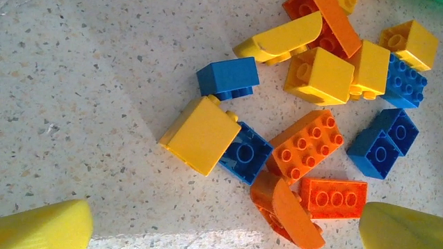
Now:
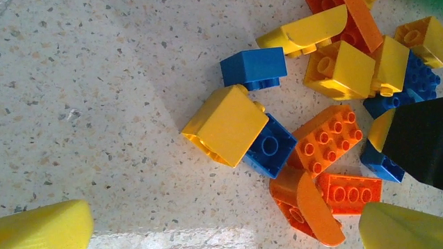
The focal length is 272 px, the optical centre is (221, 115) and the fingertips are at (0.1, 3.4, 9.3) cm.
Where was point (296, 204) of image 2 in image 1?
[272, 210]
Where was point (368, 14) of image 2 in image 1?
[345, 19]
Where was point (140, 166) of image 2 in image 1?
[118, 176]
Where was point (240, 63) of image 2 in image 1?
[211, 75]
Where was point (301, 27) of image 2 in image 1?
[273, 36]
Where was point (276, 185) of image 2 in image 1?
[256, 191]
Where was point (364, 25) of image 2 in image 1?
[340, 31]
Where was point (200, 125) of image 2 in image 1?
[171, 137]
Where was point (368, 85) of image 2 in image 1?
[347, 90]
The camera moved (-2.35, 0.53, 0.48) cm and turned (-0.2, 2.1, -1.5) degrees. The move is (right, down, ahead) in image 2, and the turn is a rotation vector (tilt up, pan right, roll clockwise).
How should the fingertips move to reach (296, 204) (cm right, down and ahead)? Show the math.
Same point in image 1: (272, 210)
Lens distortion: small
With the camera's turn undone = (272, 210) rotated by (0.2, -2.1, 1.5) degrees = (259, 210)
Disparity in x = 259 - 296 = -37 px
Pixels from centre = 259 - 221 = 38 px
Depth = (focal length × move right - pixels from centre × move ahead) / disparity = (272 × (-2.35) - 38 × 0.48) / (-37) = (-639.2 - 18.24) / (-37) = -657.44 / (-37) = 17.8 cm
Right of the camera = (x - centre x) × depth / focal length = (296 - 221) × 17.8 / 272 = 4.9 cm
Down from the camera = (y - centre y) × depth / focal length = (204 - 115) × 17.8 / 272 = 5.8 cm
From the fingertips = (right, down, depth) - fingertips = (4.9, 5.8, 17.8) - (0.1, 3.4, 9.3) = (4.8, 2.4, 8.5) cm
Is that point where the fingertips would close? no
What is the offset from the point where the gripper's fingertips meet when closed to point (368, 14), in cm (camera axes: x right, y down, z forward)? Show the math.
Same point in image 1: (345, 19)
Lens distortion: small
With the camera's turn undone = (345, 19) rotated by (0.2, -2.1, 1.5) degrees = (336, 23)
Disparity in x = 336 - 368 = -32 px
Pixels from centre = 336 - 221 = 115 px
Depth = (focal length × move right - pixels from centre × move ahead) / disparity = (272 × (-2.35) - 115 × 0.48) / (-32) = (-639.2 - 55.2) / (-32) = -694.4 / (-32) = 21.7 cm
Right of the camera ≈ 11.9 cm
Down from the camera ≈ -8.2 cm
From the fingertips = (right, down, depth) - fingertips = (11.9, -8.2, 21.7) - (0.1, 3.4, 9.3) = (11.8, -11.6, 12.4) cm
Is that point where the fingertips would close? no
